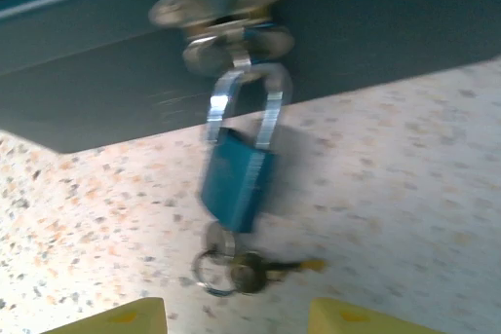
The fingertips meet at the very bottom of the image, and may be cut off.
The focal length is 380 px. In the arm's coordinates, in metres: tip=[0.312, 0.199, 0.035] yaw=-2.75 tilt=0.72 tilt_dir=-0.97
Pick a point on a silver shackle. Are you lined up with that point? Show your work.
Silver shackle: at (279, 87)
Going straight down, the gripper lands at: (252, 307)
Offset right in the image: about 0.012 m
Offset up in the image: about 0.059 m
Image right, in the arm's axes = (cos(yaw), sin(yaw)) = (cos(-2.75), sin(-2.75)) = (-0.924, -0.382)
Image up, in the arm's axes = (-sin(yaw), cos(yaw)) = (0.382, -0.924)
Move = offset right * image right + offset up * image up = 0.012 * (-0.924, -0.382) + 0.059 * (0.382, -0.924) = (0.011, -0.059) m
Goal = tip + move = (0.312, 0.199) + (0.011, -0.059) = (0.323, 0.140) m
Length of the move = sqrt(0.011^2 + (-0.059)^2) = 0.060 m
Lined up (within 0.02 m)? 0.060 >= 0.02, so no
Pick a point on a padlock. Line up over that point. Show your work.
Padlock: at (237, 177)
Going straight down, the gripper lands at: (252, 307)
Offset right in the image: about 0.000 m
Offset up in the image: about 0.036 m
Image right, in the arm's axes = (cos(yaw), sin(yaw)) = (cos(-2.75), sin(-2.75)) = (-0.924, -0.382)
Image up, in the arm's axes = (-sin(yaw), cos(yaw)) = (0.382, -0.924)
Move = offset right * image right + offset up * image up = 0.000 * (-0.924, -0.382) + 0.036 * (0.382, -0.924) = (0.014, -0.033) m
Goal = tip + move = (0.312, 0.199) + (0.014, -0.033) = (0.326, 0.166) m
Length of the move = sqrt(0.014^2 + (-0.033)^2) = 0.036 m
Already lined up (within 0.02 m)? 0.036 >= 0.02, so no
